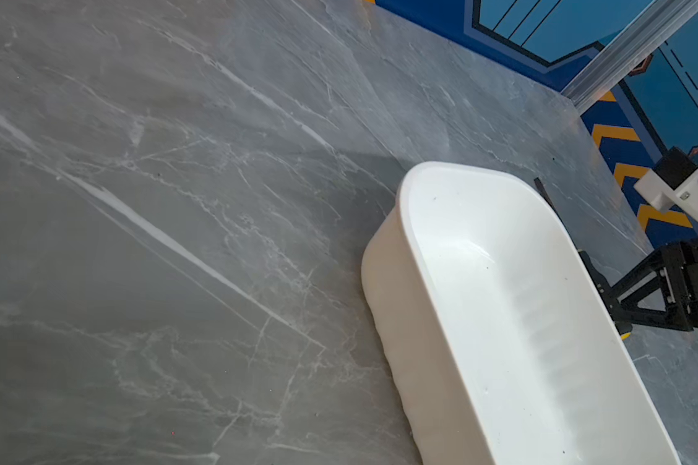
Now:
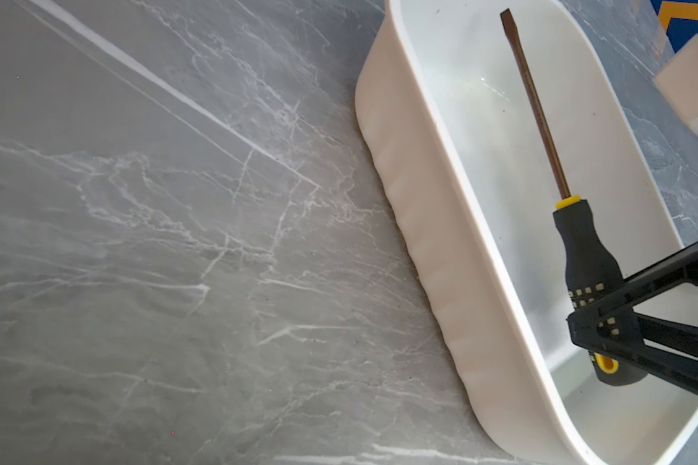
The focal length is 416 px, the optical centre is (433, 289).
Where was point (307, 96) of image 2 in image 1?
[320, 265]
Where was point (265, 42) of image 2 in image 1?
[288, 220]
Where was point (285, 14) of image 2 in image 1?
[306, 195]
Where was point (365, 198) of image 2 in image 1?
[365, 356]
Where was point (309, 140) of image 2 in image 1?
[319, 305]
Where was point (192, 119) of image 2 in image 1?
[220, 292]
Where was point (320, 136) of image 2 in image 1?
[329, 301]
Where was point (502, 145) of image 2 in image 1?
[487, 299]
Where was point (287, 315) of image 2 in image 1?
out of view
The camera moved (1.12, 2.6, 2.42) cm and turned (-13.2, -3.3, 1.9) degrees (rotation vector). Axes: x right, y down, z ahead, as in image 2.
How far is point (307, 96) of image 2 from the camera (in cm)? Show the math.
In image 1: (320, 265)
Lens distortion: small, but non-square pixels can throw off triangulation
Depth ≈ 21.3 cm
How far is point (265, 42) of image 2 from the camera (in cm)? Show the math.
In image 1: (288, 220)
Lens distortion: small, but non-square pixels can throw off triangulation
Depth ≈ 20.9 cm
